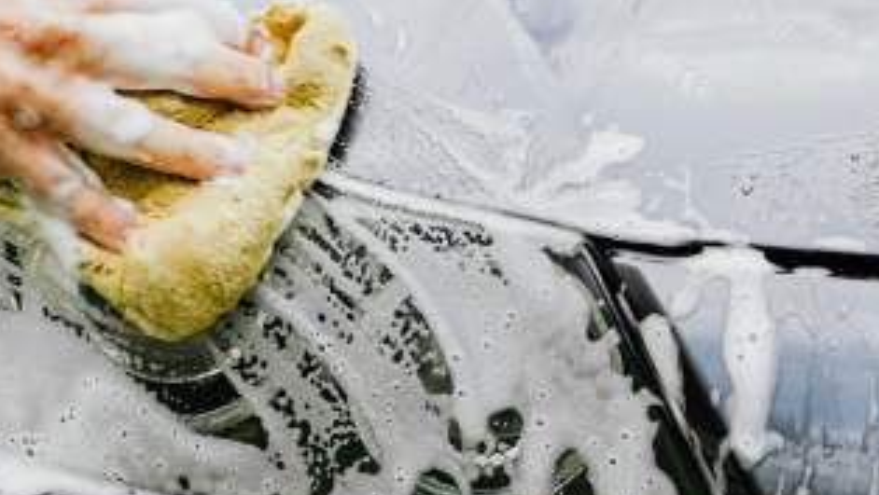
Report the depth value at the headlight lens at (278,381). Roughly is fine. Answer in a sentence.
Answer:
It's roughly 4 feet from the lens.
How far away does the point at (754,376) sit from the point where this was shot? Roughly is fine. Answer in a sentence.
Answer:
The camera is 4 feet from the point at (754,376).
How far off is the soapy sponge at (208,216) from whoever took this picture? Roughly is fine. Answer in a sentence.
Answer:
The depth is 4 feet.
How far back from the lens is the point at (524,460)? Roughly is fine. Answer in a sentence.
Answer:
That's 4 feet.
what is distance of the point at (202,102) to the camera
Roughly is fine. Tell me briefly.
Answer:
Approximately 4 feet.
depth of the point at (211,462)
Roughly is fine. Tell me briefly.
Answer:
Roughly 4 feet.
